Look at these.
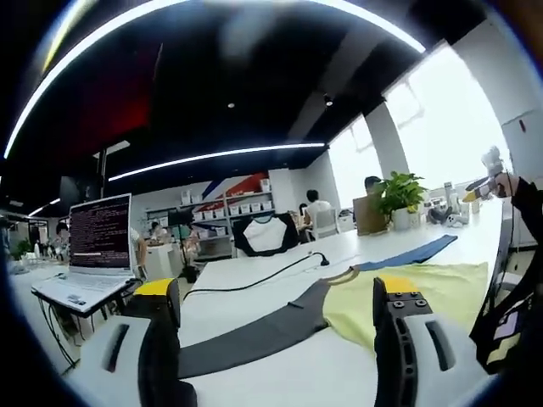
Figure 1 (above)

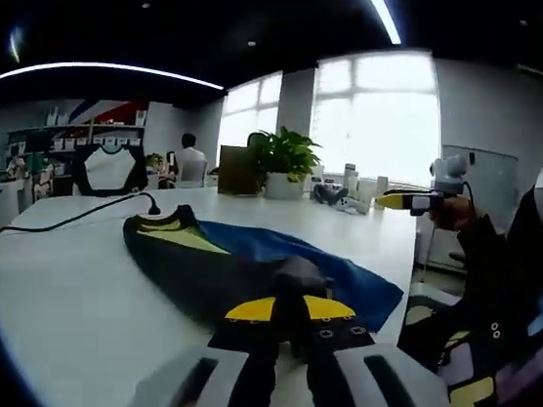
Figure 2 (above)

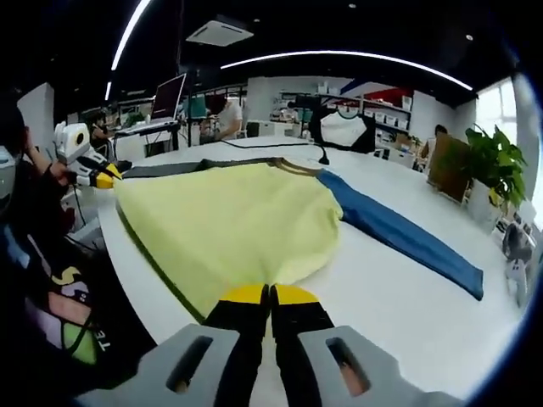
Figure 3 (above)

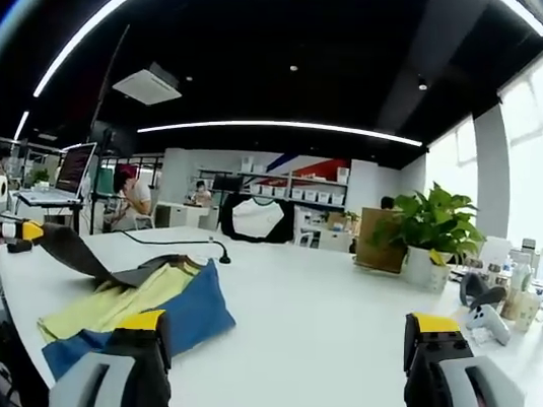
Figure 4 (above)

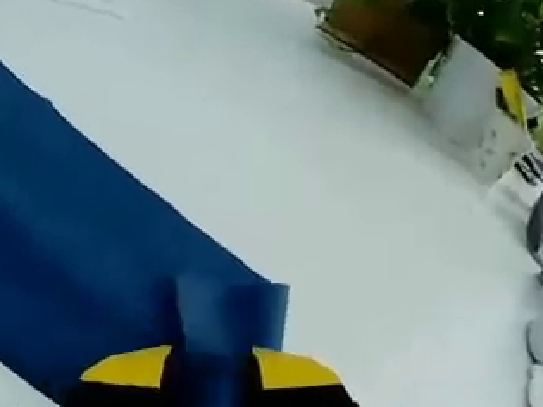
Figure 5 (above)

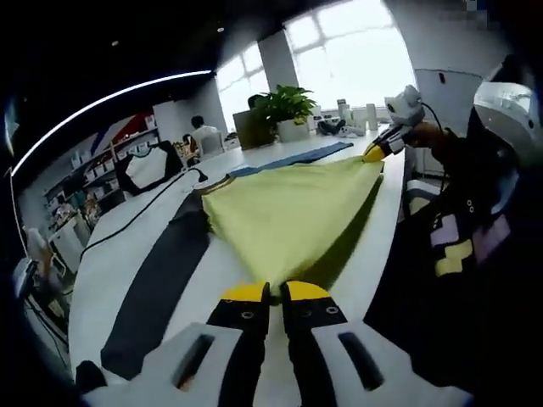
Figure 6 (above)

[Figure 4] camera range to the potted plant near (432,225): 0.5 meters.
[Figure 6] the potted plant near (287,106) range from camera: 0.9 meters.
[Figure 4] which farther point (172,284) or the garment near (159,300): Point (172,284).
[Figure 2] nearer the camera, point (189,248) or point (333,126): Point (189,248).
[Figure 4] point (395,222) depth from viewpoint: 0.7 meters.
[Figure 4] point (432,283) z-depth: 0.5 meters.
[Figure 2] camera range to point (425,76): 1.6 meters.
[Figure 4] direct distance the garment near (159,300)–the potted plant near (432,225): 0.7 meters.
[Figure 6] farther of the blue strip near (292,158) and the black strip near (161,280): The blue strip.
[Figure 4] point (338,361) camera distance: 0.2 meters.
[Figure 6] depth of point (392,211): 0.2 meters.
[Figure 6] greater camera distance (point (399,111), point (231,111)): Point (231,111).
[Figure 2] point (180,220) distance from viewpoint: 0.4 meters.
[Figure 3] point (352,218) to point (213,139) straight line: 2.5 meters.
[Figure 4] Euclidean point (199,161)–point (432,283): 6.4 meters.
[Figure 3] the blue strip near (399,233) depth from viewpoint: 0.2 meters.
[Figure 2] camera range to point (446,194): 0.3 meters.
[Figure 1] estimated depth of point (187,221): 3.5 meters.
